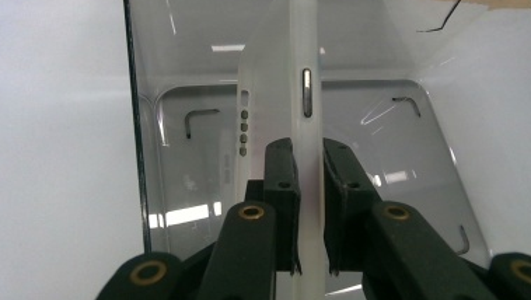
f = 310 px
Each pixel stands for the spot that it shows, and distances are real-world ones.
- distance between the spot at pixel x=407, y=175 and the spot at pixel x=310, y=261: 16.9 centimetres
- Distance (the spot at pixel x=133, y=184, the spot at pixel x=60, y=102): 6.5 centimetres
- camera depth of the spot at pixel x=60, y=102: 18.0 centimetres
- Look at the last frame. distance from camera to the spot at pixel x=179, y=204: 17.7 centimetres
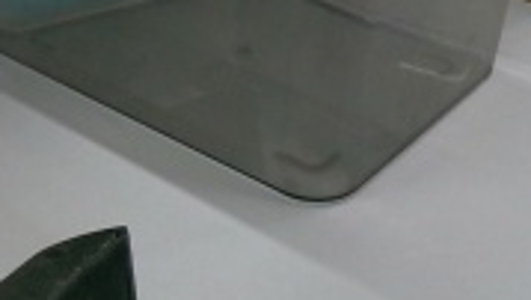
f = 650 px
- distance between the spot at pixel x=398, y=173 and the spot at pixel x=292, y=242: 6.1 centimetres
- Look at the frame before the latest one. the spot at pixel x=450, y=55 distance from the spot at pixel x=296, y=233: 22.3 centimetres
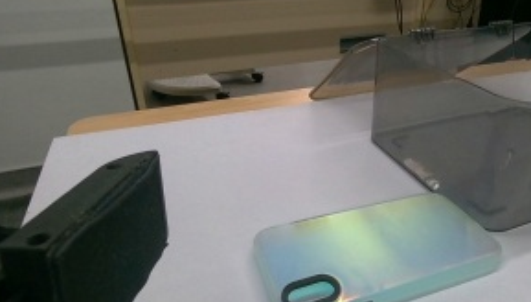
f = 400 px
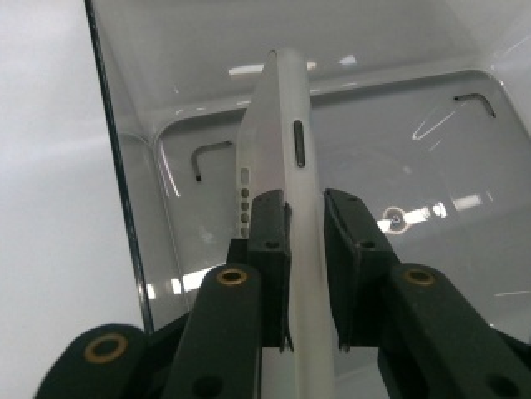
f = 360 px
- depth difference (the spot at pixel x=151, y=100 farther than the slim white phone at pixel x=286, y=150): 10.0 centimetres
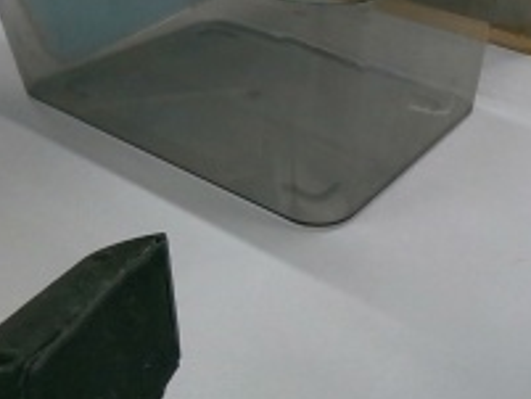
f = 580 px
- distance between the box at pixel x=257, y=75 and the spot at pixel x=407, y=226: 9.3 centimetres
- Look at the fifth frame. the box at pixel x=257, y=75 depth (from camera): 22.6 centimetres
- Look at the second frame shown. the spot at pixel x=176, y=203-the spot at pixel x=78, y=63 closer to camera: the spot at pixel x=176, y=203
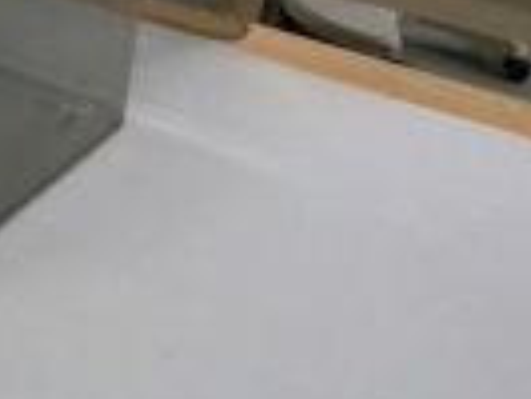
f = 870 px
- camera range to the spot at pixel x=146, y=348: 24.9 centimetres
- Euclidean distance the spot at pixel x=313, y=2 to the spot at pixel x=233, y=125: 172.1 centimetres
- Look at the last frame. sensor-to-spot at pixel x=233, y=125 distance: 37.3 centimetres
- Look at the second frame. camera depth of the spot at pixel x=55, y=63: 32.0 centimetres
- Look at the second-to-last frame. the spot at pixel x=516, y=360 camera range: 18.9 centimetres
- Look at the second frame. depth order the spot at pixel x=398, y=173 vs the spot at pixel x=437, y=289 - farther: the spot at pixel x=398, y=173
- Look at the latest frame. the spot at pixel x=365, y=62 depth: 52.0 centimetres
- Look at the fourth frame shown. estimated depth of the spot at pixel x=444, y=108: 22.1 centimetres
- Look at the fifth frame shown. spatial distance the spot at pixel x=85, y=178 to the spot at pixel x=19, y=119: 7.4 centimetres
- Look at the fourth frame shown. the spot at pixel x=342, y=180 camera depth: 19.5 centimetres
